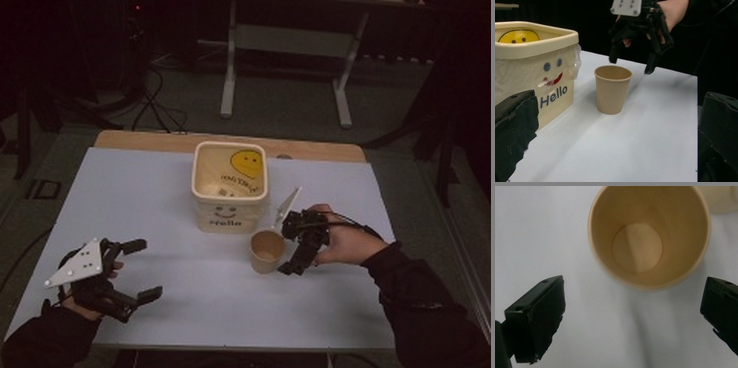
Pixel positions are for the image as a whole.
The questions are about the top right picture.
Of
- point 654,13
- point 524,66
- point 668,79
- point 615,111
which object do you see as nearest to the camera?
point 524,66

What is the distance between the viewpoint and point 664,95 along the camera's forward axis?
431 millimetres

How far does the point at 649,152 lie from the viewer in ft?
0.852

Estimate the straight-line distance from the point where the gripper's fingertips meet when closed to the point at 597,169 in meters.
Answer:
0.149

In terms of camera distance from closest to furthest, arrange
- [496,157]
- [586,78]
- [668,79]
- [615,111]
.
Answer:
[496,157] < [615,111] < [586,78] < [668,79]

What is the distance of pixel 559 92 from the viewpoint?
291 millimetres

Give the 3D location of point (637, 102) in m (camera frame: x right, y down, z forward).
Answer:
(0.049, 0.027, 0.386)

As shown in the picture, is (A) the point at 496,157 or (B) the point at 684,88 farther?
(B) the point at 684,88

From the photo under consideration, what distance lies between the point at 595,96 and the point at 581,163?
0.185 metres

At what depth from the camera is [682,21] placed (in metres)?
0.376

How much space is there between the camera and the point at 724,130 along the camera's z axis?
0.253 feet

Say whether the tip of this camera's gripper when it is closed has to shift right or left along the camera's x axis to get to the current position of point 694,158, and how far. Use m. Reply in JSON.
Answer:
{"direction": "right", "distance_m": 0.118}

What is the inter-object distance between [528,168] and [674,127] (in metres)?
0.256

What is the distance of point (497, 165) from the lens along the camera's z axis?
0.189ft

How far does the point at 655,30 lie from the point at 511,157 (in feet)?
0.970

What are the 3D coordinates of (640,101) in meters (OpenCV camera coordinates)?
(0.055, 0.024, 0.394)

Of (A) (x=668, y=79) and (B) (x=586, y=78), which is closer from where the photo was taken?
(B) (x=586, y=78)

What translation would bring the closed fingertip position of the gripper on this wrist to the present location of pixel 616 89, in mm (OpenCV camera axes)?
(0, -11, 185)

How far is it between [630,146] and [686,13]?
0.301m

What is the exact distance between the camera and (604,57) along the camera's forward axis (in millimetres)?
654

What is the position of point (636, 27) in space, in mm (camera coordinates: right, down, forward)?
(38, -122, 320)

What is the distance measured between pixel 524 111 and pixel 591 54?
62.7 cm

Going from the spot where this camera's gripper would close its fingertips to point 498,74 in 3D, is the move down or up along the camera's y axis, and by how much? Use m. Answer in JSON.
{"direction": "up", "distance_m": 0.029}

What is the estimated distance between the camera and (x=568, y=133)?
0.274 metres

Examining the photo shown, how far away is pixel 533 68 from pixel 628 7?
0.172 metres

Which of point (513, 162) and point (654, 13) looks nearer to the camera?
point (513, 162)

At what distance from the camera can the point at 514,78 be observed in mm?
208
